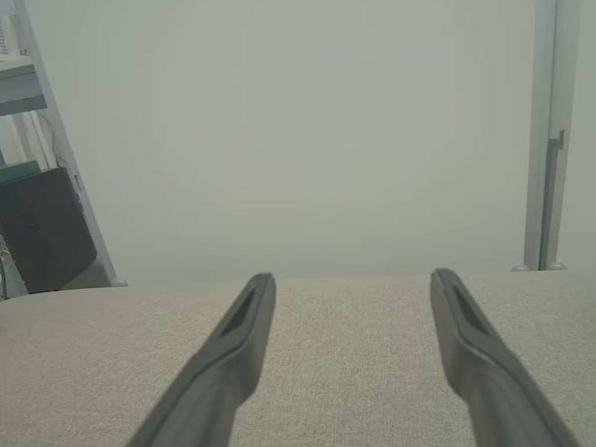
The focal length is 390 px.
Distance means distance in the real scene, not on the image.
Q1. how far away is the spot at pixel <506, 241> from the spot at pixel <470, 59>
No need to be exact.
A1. 349 millimeters

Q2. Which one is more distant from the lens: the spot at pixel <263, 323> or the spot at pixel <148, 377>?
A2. the spot at pixel <148, 377>

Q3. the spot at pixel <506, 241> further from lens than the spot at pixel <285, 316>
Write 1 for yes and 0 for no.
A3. 1

